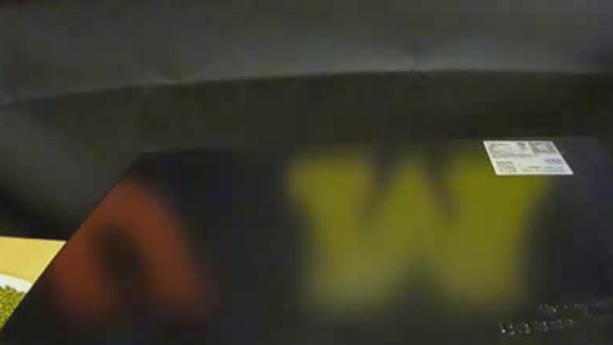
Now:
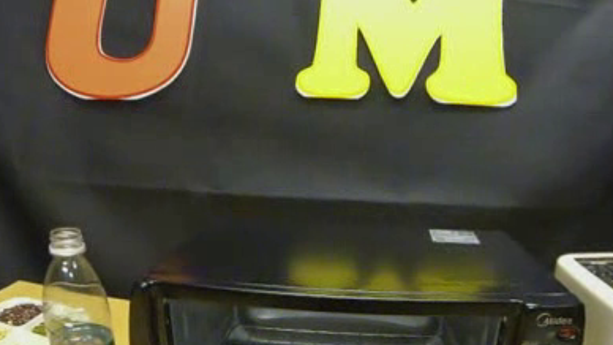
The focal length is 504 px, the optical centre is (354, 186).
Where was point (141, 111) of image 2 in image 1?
[62, 0]
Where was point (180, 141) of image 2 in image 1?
[117, 28]
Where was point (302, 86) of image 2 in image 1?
out of view
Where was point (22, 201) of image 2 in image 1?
out of view
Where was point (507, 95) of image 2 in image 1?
out of view
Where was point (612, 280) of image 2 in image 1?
out of view
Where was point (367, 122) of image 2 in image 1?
out of view
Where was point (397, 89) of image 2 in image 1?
out of view
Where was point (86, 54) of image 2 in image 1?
out of view
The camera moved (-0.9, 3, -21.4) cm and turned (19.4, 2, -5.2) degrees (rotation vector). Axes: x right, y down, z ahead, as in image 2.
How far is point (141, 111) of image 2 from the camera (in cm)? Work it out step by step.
Same point in image 1: (62, 0)
Lens distortion: too large to triangulate
Depth: about 75.6 cm
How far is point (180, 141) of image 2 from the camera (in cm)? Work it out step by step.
Same point in image 1: (117, 28)
Lens distortion: too large to triangulate
Depth: about 76.7 cm
